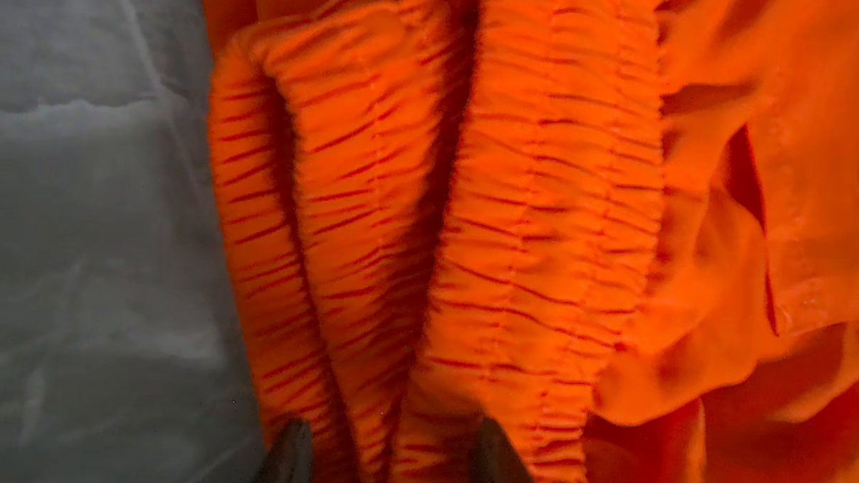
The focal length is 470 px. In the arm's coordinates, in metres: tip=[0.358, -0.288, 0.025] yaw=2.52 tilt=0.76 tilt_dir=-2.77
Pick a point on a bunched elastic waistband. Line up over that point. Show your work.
Bunched elastic waistband: pixel (548, 159)
Spot straight below the gripper: (389, 450)
Gap right in the picture ≈ 0.019 m
Gap up in the picture ≈ 0.052 m
Picture right, in the arm's axes = (cos(yaw), sin(yaw)) = (cos(2.52), sin(2.52)) = (-0.813, 0.582)
Picture up, in the arm's axes = (-sin(yaw), cos(yaw)) = (-0.582, -0.813)
Move = gap right × picture right + gap up × picture up = 0.019 × (-0.813, 0.582) + 0.052 × (-0.582, -0.813) = (-0.046, -0.031) m
Goal = tip + move = (0.358, -0.288) + (-0.046, -0.031) = (0.312, -0.319) m
Distance to move = √((-0.046)² + (-0.031)²) = 0.055 m
Lined up already (within 0.02 m)? 0.055 ≥ 0.02, so no
